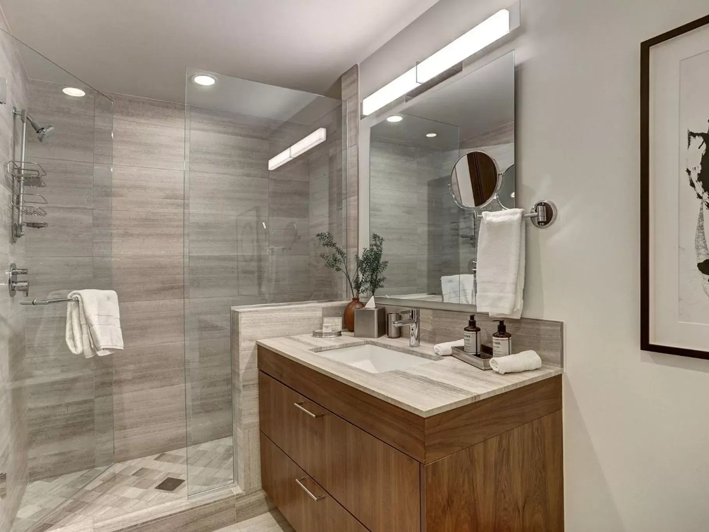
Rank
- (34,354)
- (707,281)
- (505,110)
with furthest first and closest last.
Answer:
(34,354) > (505,110) > (707,281)

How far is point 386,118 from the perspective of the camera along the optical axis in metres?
2.22

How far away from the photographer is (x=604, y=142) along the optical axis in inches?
51.4

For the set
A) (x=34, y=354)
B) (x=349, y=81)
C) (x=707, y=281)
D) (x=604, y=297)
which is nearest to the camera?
(x=707, y=281)

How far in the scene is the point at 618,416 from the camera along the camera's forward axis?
1.27 meters

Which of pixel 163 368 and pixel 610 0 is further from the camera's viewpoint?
pixel 163 368

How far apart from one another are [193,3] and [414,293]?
1.71 m

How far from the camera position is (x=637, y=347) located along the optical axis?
123cm

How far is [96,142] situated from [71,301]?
2.80 feet

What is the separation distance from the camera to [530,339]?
4.96 feet

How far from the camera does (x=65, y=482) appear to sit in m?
2.01

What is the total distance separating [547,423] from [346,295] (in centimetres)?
133

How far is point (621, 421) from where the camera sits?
1.27m

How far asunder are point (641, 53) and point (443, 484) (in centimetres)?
133

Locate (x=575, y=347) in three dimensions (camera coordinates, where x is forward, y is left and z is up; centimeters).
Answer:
(138, -73, -27)

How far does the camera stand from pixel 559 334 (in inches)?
56.2

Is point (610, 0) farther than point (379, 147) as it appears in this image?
No

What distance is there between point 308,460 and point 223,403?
2.31 ft

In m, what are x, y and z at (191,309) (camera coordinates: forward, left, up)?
(2.06, 0.85, -0.23)

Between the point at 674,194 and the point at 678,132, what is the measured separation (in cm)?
17

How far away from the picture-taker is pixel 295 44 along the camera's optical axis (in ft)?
7.21

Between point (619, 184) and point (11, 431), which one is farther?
point (11, 431)

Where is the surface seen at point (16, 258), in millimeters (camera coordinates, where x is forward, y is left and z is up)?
(1766, 1528, 35)
